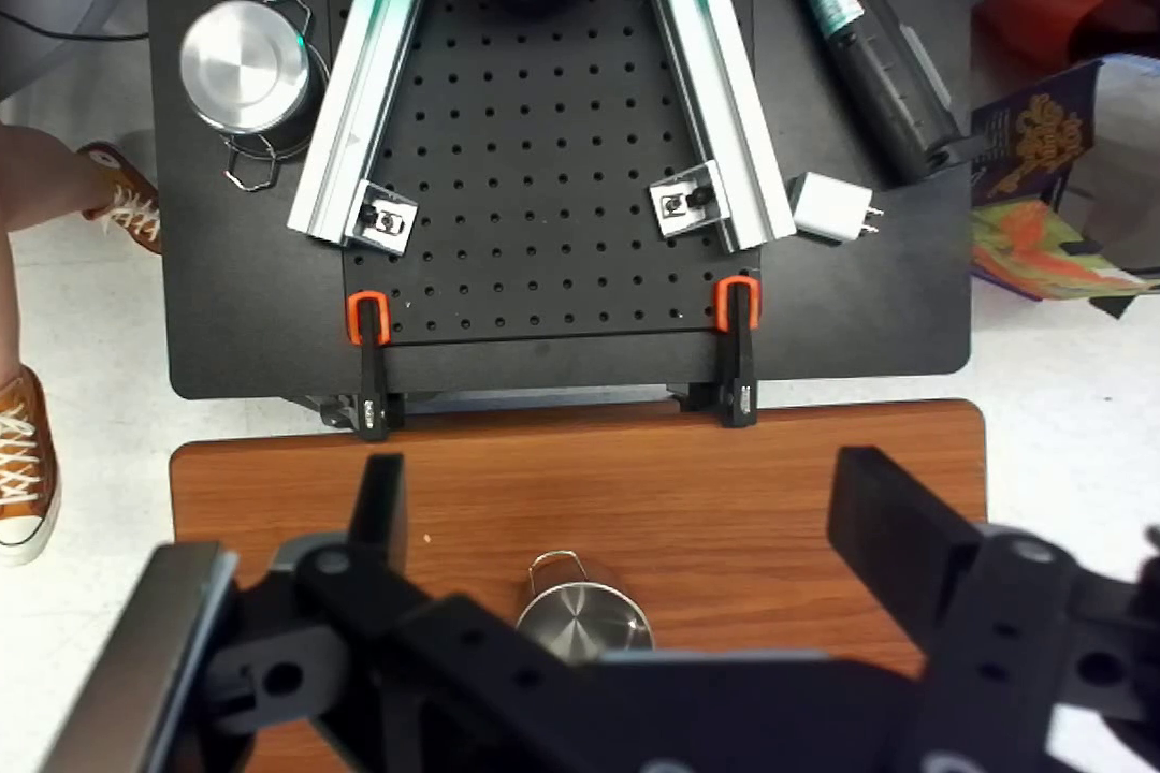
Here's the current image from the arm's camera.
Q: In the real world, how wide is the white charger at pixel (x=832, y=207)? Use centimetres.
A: 5.5
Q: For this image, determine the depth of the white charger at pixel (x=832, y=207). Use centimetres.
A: 56.4
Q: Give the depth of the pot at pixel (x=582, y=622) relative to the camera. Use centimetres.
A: 57.2
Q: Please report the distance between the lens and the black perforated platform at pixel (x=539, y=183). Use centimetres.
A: 57.9
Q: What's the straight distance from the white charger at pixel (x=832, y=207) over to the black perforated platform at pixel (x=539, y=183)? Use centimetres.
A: 21.0
